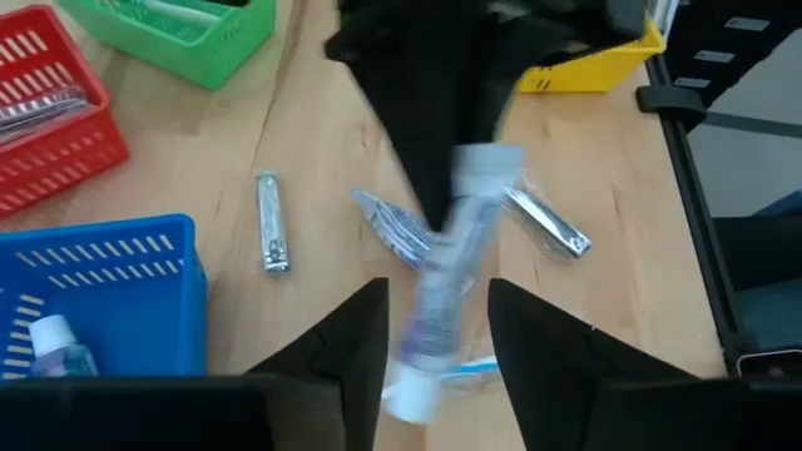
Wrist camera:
What's the left-right separation from the fingertips to the nail clipper at pixel (271, 238)? Tell me briefly. Answer: It comes to 9.6 centimetres to the left.
Would a 6 centimetres advance of the TCP along its approach vector fall short of the tube at pixel (446, 282)? Reply YES or NO. Answer: NO.
sideways move needed to align with the tube at pixel (446, 282)? Tell me briefly. Answer: Should be 0.4 centimetres to the right.
I'd like the distance from the camera to the nail clipper at pixel (271, 238). Tell me briefly. Answer: 26.1 centimetres, roughly.
